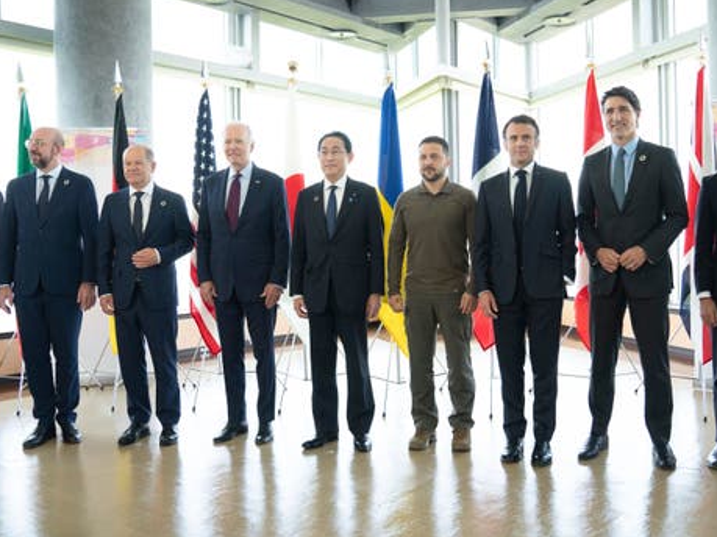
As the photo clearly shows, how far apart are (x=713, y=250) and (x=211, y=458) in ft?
8.52

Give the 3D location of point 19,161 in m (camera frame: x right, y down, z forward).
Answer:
(-2.46, -0.78, 5.24)

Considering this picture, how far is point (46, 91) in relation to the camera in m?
6.38

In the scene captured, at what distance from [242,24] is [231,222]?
4.68m

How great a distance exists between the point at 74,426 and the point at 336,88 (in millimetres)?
5466

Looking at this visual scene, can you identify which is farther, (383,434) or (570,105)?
(570,105)

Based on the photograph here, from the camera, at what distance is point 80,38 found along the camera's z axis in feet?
18.1

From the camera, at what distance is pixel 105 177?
5595 millimetres

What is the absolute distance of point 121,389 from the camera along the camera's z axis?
5.38 m

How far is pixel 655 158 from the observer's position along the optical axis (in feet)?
9.80

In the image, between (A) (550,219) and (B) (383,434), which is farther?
(B) (383,434)

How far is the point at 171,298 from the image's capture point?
151 inches

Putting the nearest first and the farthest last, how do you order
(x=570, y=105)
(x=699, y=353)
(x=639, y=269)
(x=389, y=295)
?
(x=639, y=269)
(x=389, y=295)
(x=699, y=353)
(x=570, y=105)

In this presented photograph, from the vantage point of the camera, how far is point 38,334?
12.8 feet

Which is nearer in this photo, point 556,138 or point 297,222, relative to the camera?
point 297,222

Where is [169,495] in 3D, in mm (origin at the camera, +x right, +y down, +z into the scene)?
(-791, 958, 2964)

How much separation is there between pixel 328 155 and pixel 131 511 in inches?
73.9

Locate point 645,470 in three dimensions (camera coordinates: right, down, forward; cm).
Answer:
(130, 92, 302)

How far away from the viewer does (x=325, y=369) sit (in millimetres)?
3615

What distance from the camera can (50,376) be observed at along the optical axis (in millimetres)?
3928

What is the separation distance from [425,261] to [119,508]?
1.71 metres

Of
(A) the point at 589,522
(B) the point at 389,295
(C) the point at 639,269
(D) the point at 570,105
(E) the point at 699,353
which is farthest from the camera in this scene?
(D) the point at 570,105

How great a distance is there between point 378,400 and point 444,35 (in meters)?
4.32
